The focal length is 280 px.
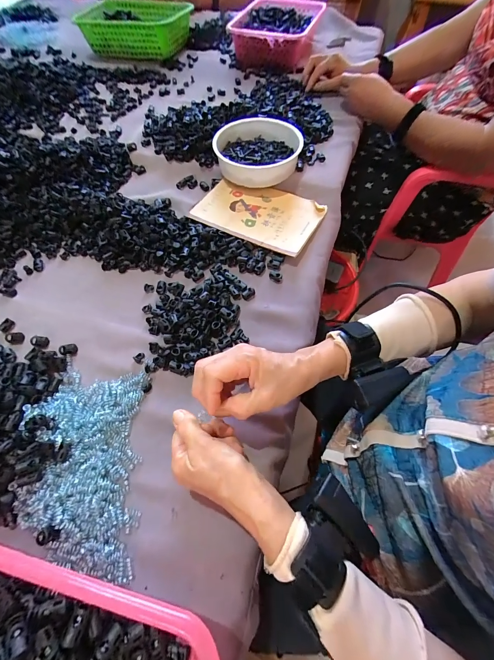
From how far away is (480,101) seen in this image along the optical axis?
568 millimetres

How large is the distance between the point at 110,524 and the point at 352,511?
235mm

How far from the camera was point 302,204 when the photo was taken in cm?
50.5

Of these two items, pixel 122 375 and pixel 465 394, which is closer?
pixel 465 394

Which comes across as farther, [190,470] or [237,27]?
[237,27]

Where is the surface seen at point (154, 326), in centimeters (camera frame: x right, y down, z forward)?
(-12.9, -0.5, 39.1)

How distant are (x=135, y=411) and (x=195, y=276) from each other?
0.212 metres

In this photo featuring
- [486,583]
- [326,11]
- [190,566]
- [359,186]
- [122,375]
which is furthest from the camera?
[326,11]

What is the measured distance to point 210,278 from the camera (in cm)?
43.9

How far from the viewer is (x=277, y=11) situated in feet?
2.775

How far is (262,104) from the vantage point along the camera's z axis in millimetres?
624

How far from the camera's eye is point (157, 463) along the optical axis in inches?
12.29

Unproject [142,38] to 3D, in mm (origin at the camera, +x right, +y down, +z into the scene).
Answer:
(-278, -777, 749)

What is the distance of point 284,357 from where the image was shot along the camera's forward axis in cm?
28.3

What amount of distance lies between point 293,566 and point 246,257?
1.246ft

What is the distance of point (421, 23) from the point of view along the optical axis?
1711mm

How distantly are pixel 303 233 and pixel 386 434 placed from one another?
1.071 ft

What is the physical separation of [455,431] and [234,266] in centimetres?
34.5

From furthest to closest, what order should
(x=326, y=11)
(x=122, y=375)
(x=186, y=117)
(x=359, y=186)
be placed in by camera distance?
(x=326, y=11), (x=359, y=186), (x=186, y=117), (x=122, y=375)

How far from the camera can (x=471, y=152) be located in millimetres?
564

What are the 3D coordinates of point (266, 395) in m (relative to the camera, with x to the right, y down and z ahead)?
(0.018, 0.062, 0.266)

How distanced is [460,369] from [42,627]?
389 mm

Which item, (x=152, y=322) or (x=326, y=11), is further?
(x=326, y=11)
